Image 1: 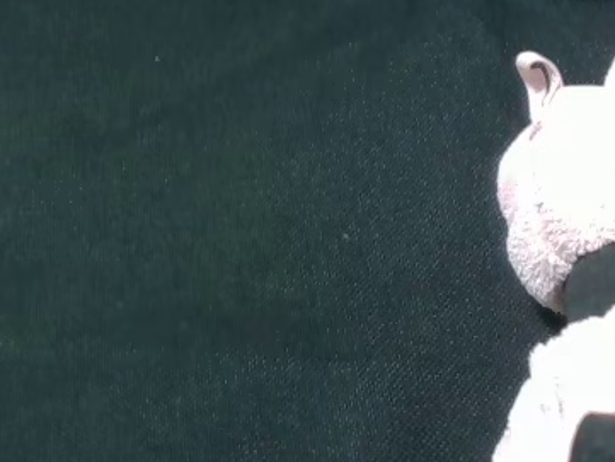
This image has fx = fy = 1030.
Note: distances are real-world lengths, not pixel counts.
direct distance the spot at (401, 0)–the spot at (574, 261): 17.5 cm.
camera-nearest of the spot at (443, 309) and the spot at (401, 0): The spot at (443, 309).
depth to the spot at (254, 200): 42.4 cm.
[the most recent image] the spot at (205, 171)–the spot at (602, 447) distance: 33.8 cm.
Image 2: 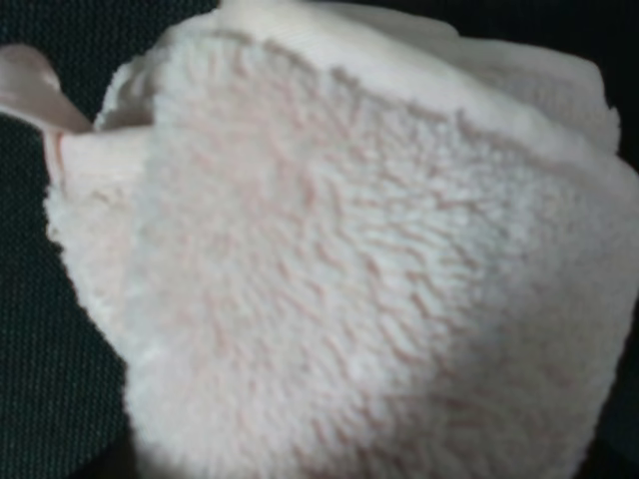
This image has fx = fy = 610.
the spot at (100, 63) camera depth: 14.7 cm.
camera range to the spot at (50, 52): 14.5 cm.
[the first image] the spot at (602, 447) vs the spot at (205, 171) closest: The spot at (602, 447).
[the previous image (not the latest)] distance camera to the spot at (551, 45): 45.2 cm.
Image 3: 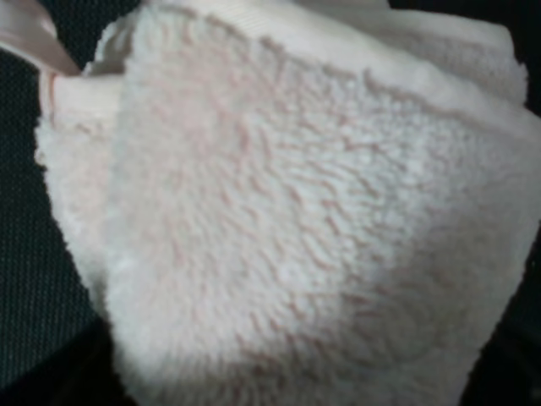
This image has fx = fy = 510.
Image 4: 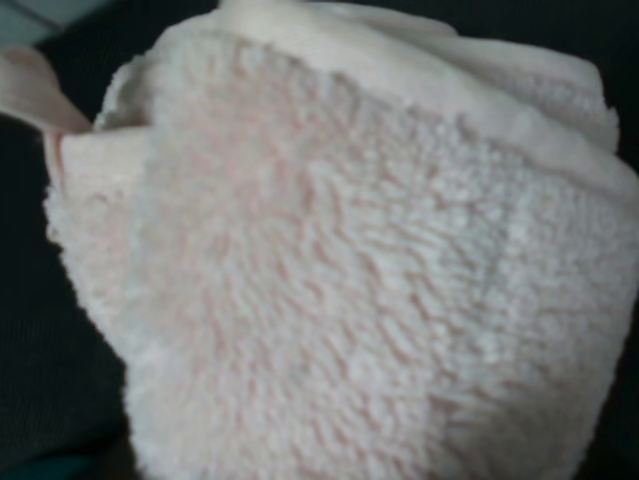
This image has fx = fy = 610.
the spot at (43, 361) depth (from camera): 24.6 cm.
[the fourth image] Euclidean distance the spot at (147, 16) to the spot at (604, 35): 17.3 cm.
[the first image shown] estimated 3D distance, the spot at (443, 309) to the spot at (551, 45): 13.4 cm.
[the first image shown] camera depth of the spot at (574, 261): 34.9 cm.
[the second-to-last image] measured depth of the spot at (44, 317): 16.4 cm.
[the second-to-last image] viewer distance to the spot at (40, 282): 16.1 cm.
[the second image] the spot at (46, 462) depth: 16.8 cm.
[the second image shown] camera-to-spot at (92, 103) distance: 14.8 cm.
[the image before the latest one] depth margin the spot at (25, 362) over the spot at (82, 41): 2.3 cm.
